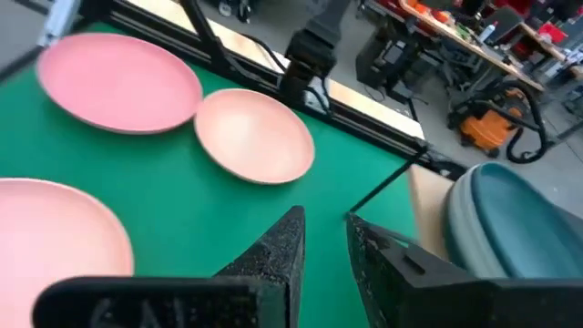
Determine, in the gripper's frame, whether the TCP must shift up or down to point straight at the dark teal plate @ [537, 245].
Down.
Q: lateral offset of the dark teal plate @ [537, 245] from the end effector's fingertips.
Right 22.7 cm.
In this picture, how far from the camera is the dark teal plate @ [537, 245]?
About 28.3 cm.
